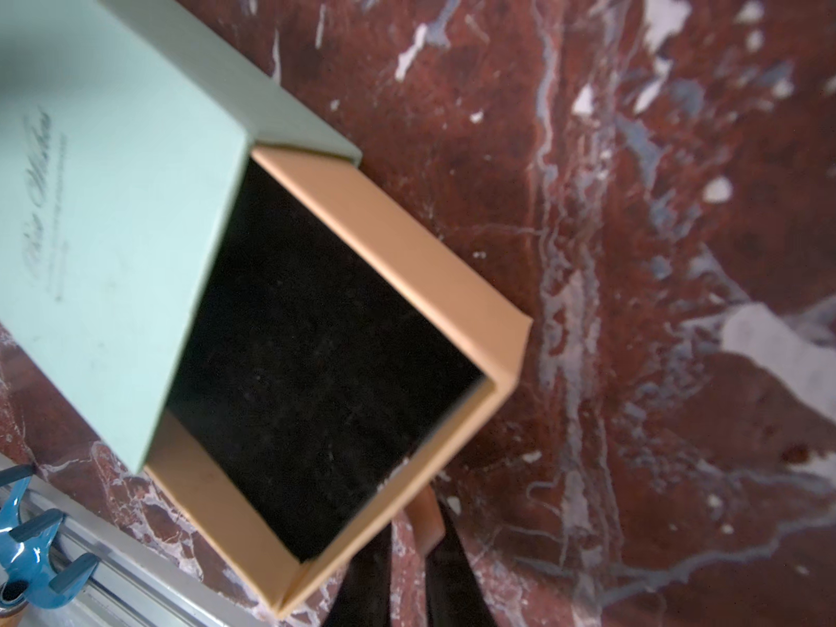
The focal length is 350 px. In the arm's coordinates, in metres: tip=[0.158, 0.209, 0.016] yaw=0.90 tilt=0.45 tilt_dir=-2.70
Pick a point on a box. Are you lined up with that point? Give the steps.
Box: at (108, 123)
Spot straight below the gripper: (420, 491)
Error right in the image ≈ -0.050 m
Error up in the image ≈ 0.089 m
Image right, in the arm's axes = (cos(yaw), sin(yaw)) = (cos(0.90), sin(0.90)) = (0.622, 0.783)
Image up, in the arm's axes = (-sin(yaw), cos(yaw)) = (-0.783, 0.622)
Move = error right * image right + error up * image up = -0.050 * (0.622, 0.783) + 0.089 * (-0.783, 0.622) = (-0.101, 0.016) m
Target = tip + move = (0.158, 0.209) + (-0.101, 0.016) = (0.057, 0.225) m
Distance to move = sqrt((-0.101)^2 + 0.016^2) = 0.102 m
Lined up (within 0.02 m)? 0.102 >= 0.02, so no
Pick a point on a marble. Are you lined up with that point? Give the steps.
Marble: at (658, 162)
Spot straight below the gripper: (420, 491)
Error right in the image ≈ 0.046 m
Error up in the image ≈ 0.082 m
Image right, in the arm's axes = (cos(yaw), sin(yaw)) = (cos(0.90), sin(0.90)) = (0.622, 0.783)
Image up, in the arm's axes = (-sin(yaw), cos(yaw)) = (-0.783, 0.622)
Move = error right * image right + error up * image up = 0.046 * (0.622, 0.783) + 0.082 * (-0.783, 0.622) = (-0.036, 0.087) m
Target = tip + move = (0.158, 0.209) + (-0.036, 0.087) = (0.122, 0.296) m
Distance to move = sqrt((-0.036)^2 + 0.087^2) = 0.094 m
Lined up (within 0.02 m)? 0.094 >= 0.02, so no
